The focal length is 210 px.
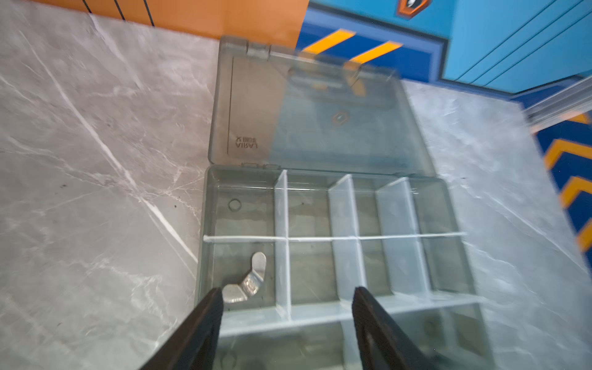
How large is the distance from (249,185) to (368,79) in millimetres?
275

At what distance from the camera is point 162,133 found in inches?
9.75

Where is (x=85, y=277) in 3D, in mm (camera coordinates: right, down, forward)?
(-188, 84, 192)

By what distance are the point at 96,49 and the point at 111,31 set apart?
32mm

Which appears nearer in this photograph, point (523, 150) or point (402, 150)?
point (402, 150)

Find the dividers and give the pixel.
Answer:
[281,224]

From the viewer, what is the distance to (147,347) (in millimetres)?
188

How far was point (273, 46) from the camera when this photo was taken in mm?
319

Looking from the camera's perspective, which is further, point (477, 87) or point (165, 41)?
point (477, 87)

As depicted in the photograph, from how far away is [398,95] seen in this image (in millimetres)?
358

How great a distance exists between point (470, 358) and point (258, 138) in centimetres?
33.9

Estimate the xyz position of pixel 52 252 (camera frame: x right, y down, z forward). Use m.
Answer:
(-0.218, 0.062, 0.191)

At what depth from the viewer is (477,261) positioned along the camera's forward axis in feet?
1.007

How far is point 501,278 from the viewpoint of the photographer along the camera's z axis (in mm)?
308

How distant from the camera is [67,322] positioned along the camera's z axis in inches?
7.09

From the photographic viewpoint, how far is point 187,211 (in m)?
0.229

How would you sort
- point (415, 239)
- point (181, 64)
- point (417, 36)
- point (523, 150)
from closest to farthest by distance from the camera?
point (415, 239)
point (181, 64)
point (417, 36)
point (523, 150)

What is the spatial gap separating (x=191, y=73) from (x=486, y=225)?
1.626 feet
